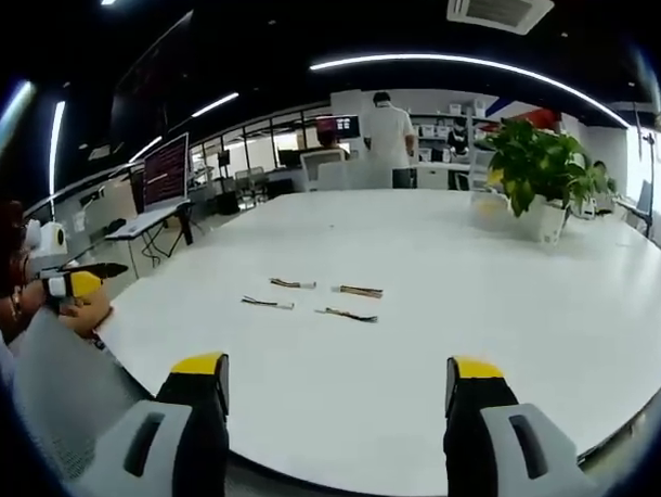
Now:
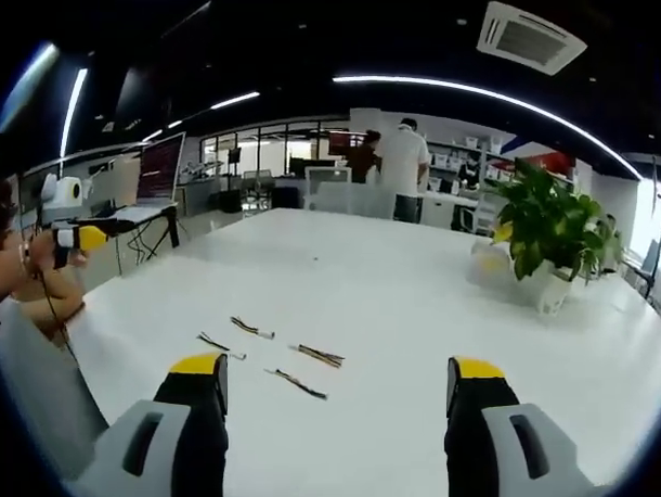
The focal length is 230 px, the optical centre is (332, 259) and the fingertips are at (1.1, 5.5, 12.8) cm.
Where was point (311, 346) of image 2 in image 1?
[353, 286]
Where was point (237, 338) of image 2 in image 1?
[281, 293]
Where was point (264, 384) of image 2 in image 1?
[315, 323]
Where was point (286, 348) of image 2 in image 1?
[330, 292]
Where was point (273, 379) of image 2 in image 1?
[323, 317]
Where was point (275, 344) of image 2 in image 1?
[318, 291]
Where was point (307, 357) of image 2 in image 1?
[351, 295]
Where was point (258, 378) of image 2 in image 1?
[308, 319]
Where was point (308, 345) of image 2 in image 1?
[350, 286]
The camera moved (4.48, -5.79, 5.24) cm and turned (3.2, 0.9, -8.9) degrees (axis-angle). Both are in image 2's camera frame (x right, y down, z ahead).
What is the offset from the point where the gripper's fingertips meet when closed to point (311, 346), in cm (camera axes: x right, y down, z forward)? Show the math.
Match in image 1: (353, 286)
Lens distortion: too large to triangulate
Estimated depth ≈ 32.2 cm
Right of the camera ≈ -3.1 cm
Down from the camera ≈ 12.9 cm
From the fingertips = (right, down, depth) − fingertips = (-3.1, 12.9, 32.2) − (1.1, 5.5, 12.8) = (-4.2, 7.4, 19.4) cm
Between the fingers? no
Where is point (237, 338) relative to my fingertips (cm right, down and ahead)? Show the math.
Match in image 1: (281, 293)
Lens distortion: too large to triangulate
Estimated depth ≈ 32.3 cm
Right of the camera ≈ -14.8 cm
Down from the camera ≈ 12.3 cm
From the fingertips = (right, down, depth) − fingertips = (-14.8, 12.3, 32.3) − (1.1, 5.5, 12.8) = (-15.9, 6.8, 19.5) cm
Between the fingers? no
